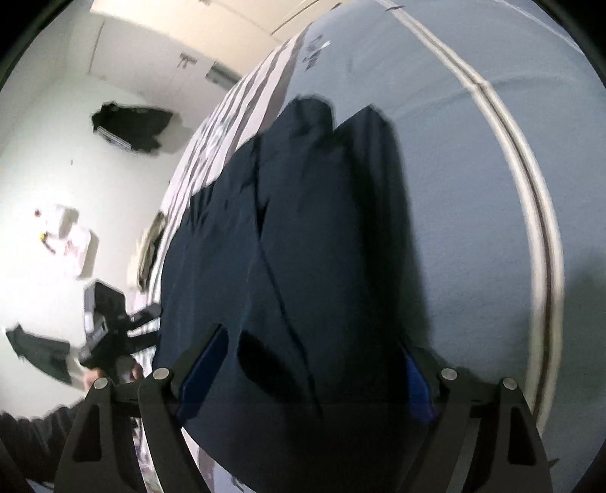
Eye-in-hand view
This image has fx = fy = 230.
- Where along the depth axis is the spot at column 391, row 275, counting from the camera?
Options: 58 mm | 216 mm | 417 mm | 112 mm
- 112 mm
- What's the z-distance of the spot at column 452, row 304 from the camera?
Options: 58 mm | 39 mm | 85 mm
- 85 mm
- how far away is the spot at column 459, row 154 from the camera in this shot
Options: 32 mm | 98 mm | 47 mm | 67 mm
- 98 mm
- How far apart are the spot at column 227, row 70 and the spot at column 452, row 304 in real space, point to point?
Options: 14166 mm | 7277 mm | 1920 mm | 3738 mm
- 1920 mm
